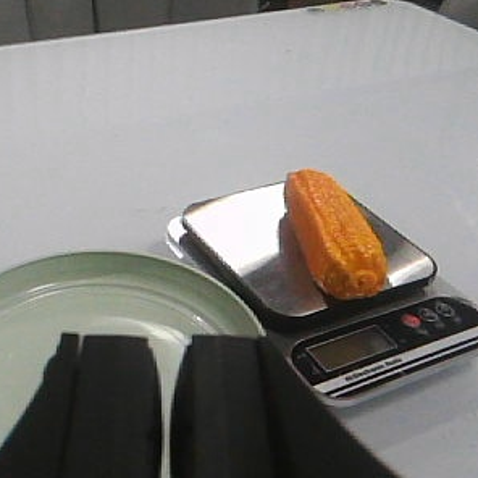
The breadth of the corn is about 46 millimeters.
The estimated depth of the corn from the camera is 479 millimeters.
